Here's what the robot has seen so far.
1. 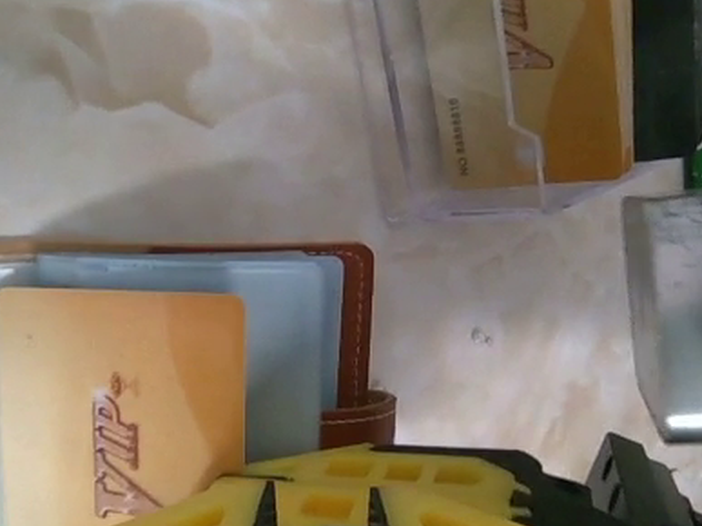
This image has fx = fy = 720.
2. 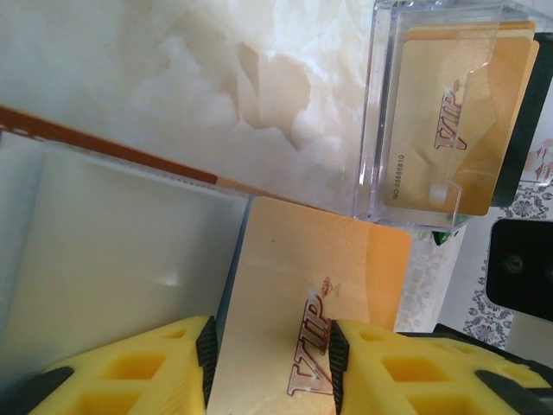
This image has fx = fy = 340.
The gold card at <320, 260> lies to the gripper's right.
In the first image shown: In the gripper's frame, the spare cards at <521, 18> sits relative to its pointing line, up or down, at 0.044 meters up.
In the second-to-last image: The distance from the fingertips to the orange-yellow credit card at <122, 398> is 0.072 meters.
